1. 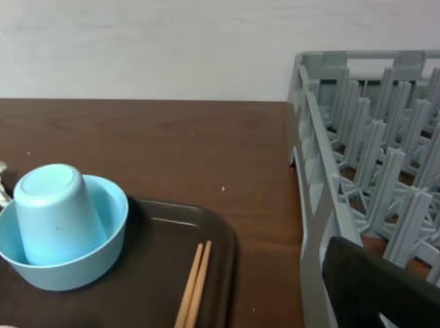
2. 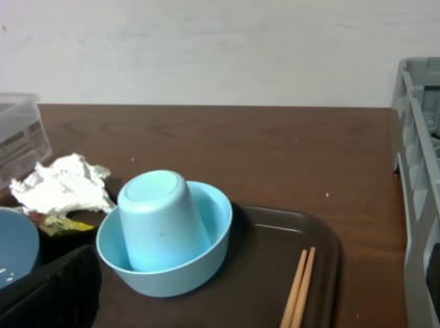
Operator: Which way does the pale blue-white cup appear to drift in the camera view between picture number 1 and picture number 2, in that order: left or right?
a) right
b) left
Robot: a) right
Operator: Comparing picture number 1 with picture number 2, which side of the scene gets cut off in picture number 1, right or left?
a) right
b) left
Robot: b) left
